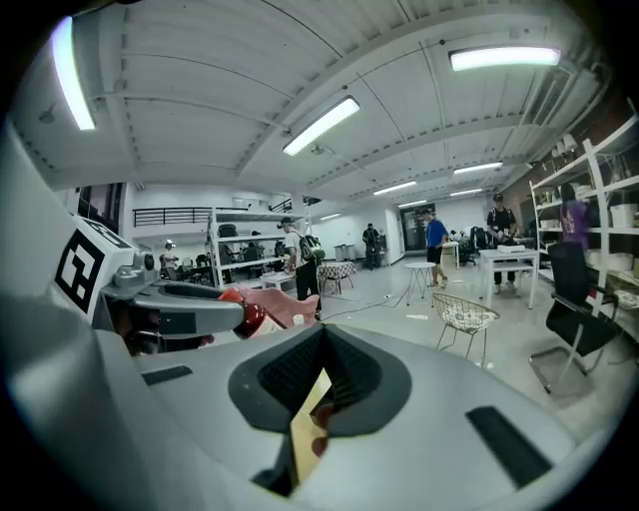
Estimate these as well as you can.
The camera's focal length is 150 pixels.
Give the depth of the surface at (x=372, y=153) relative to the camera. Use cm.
275.0

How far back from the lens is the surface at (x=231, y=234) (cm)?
230.7

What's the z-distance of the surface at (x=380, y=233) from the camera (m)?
5.276

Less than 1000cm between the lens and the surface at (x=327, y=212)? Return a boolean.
True

